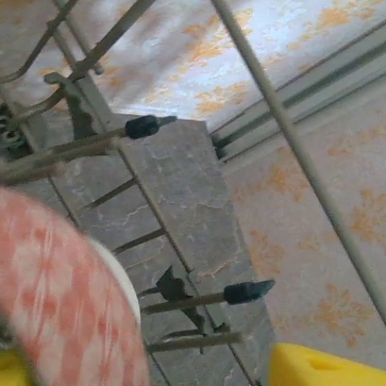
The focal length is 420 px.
fingertip-to-pink checked bowl at pixel (55, 296) distance - 28 millimeters
